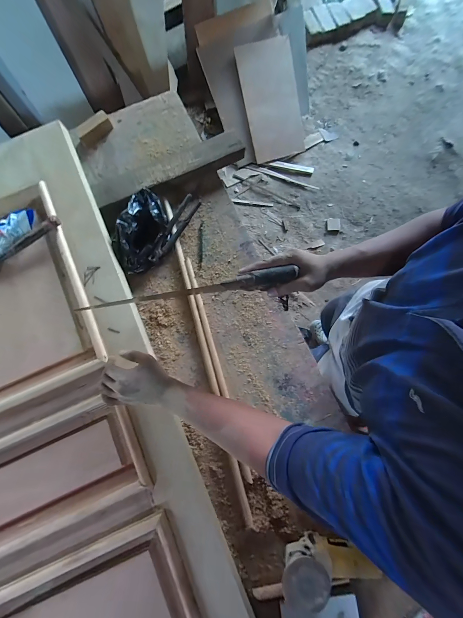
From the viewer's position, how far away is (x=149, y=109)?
2.611 feet

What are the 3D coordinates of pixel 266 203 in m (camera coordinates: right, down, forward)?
(0.235, -0.720, 1.656)

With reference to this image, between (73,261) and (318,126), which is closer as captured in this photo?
(73,261)

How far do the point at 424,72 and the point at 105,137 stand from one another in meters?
2.50

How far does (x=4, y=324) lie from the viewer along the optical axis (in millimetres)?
617

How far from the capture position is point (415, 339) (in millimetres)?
280

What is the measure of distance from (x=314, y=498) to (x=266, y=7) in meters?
2.21

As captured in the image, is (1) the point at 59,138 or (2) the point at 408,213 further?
(2) the point at 408,213

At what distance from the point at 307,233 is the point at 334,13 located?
5.574 feet

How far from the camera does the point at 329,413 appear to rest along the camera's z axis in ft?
2.07

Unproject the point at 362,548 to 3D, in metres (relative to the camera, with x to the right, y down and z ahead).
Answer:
(0.134, 0.243, 0.248)

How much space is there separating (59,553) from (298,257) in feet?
2.52

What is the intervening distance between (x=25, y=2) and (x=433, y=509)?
79.15 inches

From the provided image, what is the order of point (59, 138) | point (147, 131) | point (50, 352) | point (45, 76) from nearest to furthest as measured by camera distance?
point (50, 352)
point (59, 138)
point (147, 131)
point (45, 76)

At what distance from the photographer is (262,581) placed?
57.0cm

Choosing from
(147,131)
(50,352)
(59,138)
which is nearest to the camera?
(50,352)

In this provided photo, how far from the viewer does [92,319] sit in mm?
578

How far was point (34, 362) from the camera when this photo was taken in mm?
594

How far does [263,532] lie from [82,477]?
44.1cm

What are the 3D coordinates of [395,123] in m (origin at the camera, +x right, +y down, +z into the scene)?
(1.195, -1.352, 1.772)

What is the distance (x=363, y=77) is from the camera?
1.83m

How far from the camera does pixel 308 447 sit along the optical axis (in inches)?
13.14

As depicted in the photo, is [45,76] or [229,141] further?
[45,76]
